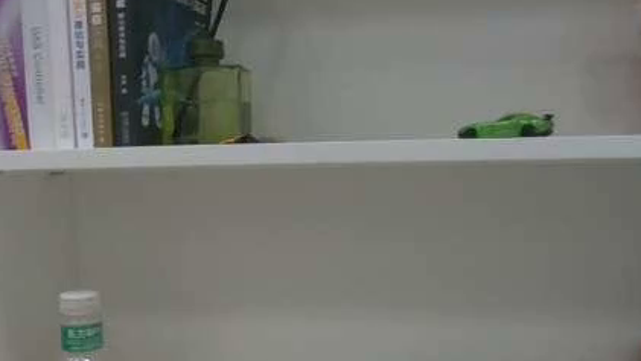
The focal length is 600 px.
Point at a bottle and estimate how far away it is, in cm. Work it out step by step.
Pixel: (204, 95)
Edge pixels: (162, 91), (250, 87)
Apparent size = √((250 − 162)² + (91 − 87)²) = 88 px
Actual size ≈ 9.5 cm
Distance = focal length × actual size ÷ apparent size = 600 × 9.5 ÷ 88 = 64.8 cm
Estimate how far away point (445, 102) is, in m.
0.723
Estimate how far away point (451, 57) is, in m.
0.715
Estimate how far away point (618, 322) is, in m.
0.732
